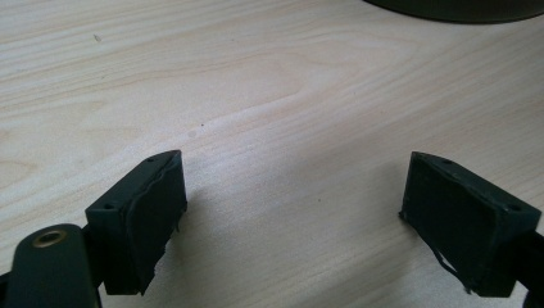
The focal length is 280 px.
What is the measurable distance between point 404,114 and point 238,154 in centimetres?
7.5

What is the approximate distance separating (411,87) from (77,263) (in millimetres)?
138

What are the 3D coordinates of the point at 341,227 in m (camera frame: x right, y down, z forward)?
(0.025, 0.027, 0.101)

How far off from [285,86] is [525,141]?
0.105 metres

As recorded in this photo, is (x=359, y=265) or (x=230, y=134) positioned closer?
(x=359, y=265)

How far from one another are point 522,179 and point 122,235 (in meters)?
0.141

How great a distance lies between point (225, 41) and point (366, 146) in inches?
3.49

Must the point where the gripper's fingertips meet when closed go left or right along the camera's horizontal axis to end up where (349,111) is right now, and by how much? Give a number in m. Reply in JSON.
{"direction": "right", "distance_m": 0.025}

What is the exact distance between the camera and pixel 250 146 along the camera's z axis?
116 mm

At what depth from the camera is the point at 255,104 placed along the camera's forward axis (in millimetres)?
126

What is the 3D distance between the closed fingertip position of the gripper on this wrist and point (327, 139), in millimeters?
20

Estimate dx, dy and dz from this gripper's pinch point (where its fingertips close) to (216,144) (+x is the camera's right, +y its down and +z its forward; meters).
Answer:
(-0.033, -0.012, 0.003)

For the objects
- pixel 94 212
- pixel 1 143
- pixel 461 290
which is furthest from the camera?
pixel 1 143

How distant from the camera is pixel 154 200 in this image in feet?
0.239

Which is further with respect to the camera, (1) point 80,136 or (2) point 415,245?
(1) point 80,136

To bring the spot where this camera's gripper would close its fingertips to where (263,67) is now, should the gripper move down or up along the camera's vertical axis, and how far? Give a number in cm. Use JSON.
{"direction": "up", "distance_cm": 5.0}

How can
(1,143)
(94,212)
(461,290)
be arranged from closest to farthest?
(94,212)
(461,290)
(1,143)

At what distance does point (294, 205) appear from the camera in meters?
0.105

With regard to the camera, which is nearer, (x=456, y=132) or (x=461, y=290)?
(x=461, y=290)

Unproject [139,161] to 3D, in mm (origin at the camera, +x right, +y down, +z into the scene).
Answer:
(-54, 3, 114)

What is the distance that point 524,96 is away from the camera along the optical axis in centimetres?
12.7

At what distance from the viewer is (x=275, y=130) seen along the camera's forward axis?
0.393 feet

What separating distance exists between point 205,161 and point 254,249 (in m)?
0.040

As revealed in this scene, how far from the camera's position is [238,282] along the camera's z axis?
3.67 inches

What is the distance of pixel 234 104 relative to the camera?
126 mm

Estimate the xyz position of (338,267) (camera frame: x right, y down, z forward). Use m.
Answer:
(0.023, 0.039, 0.095)

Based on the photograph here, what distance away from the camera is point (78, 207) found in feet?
0.344
